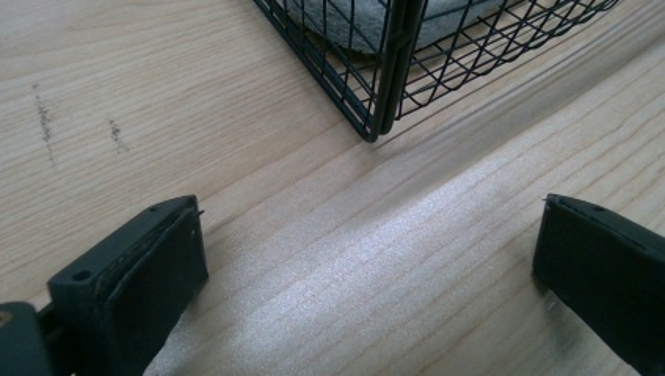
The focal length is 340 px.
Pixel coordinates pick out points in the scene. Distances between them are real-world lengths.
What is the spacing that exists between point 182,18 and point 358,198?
113 millimetres

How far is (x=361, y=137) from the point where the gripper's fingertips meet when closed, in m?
0.025

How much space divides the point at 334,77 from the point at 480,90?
0.181 feet

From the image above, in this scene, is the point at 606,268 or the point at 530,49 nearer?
the point at 606,268

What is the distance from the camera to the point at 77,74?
13.2 cm

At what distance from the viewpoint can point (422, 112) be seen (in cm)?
12.3

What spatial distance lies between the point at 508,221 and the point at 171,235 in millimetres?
93

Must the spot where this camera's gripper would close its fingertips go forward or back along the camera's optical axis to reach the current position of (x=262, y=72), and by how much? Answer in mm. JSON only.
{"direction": "forward", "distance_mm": 18}

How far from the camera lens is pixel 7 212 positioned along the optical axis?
10.6 centimetres

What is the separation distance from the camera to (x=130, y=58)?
136mm

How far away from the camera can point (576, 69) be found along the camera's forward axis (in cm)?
13.1

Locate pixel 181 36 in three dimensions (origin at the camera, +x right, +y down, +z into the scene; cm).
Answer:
(-6.3, -6.3, 14.1)

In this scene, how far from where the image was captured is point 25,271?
0.319 feet

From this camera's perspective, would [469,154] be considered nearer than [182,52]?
Yes

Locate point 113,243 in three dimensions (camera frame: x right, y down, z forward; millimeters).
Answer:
(-40, 10, 61)

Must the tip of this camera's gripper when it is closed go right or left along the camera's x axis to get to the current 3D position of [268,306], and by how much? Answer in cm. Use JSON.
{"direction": "left", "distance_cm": 2.7}

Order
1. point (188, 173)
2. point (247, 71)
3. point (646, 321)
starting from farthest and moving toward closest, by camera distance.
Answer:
1. point (247, 71)
2. point (188, 173)
3. point (646, 321)

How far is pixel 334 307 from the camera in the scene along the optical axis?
9.2cm

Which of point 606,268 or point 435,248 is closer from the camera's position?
point 606,268

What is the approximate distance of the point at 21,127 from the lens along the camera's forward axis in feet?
0.395

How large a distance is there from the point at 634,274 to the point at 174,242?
9.0 cm

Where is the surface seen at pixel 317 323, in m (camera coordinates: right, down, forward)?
(-0.004, 0.036, 0.091)

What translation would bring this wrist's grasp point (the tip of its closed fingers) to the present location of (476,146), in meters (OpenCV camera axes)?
(0.039, -0.022, 0.002)

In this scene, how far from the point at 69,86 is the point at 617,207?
0.196 metres

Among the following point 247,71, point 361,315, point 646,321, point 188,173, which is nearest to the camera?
point 646,321

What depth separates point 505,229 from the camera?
10.2cm

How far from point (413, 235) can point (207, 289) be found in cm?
6.1
